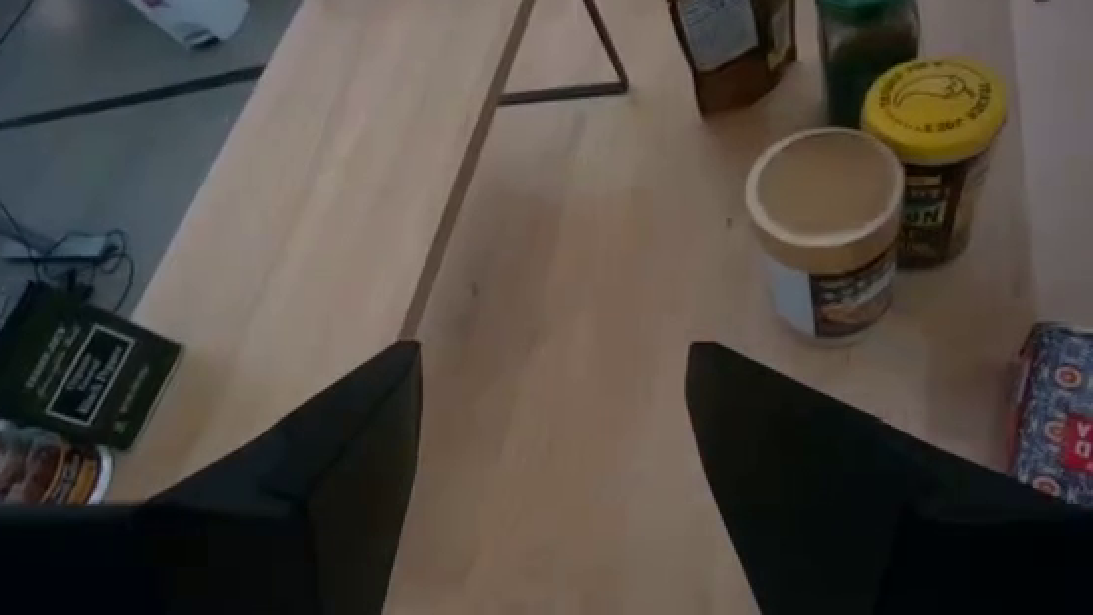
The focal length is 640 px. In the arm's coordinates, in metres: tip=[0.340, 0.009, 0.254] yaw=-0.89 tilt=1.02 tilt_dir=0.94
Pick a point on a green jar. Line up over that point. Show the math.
Green jar: at (869, 20)
Going straight down, the gripper lands at: (738, 594)
Gap right in the picture: about 0.122 m
Gap up in the picture: about 0.222 m
Picture right, in the arm's axes = (cos(yaw), sin(yaw)) = (cos(-0.89), sin(-0.89)) = (0.629, -0.777)
Picture up, in the arm's axes = (-sin(yaw), cos(yaw)) = (0.777, 0.629)
Move = gap right * picture right + gap up * picture up = 0.122 * (0.629, -0.777) + 0.222 * (0.777, 0.629) = (0.249, 0.045) m
Target = tip + move = (0.340, 0.009) + (0.249, 0.045) = (0.589, 0.054) m
Distance to move = sqrt(0.249^2 + 0.045^2) = 0.253 m
Lined up before moving (within 0.02 m)? 0.253 >= 0.02, so no
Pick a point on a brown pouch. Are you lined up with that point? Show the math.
Brown pouch: at (730, 0)
Going straight down, the gripper lands at: (738, 594)
Gap right in the picture: about 0.069 m
Gap up in the picture: about 0.280 m
Picture right, in the arm's axes = (cos(yaw), sin(yaw)) = (cos(-0.89), sin(-0.89)) = (0.629, -0.777)
Picture up, in the arm's axes = (-sin(yaw), cos(yaw)) = (0.777, 0.629)
Move = gap right * picture right + gap up * picture up = 0.069 * (0.629, -0.777) + 0.280 * (0.777, 0.629) = (0.261, 0.123) m
Target = tip + move = (0.340, 0.009) + (0.261, 0.123) = (0.601, 0.132) m
Distance to move = sqrt(0.261^2 + 0.123^2) = 0.289 m
Lined up (within 0.02 m)? 0.289 >= 0.02, so no
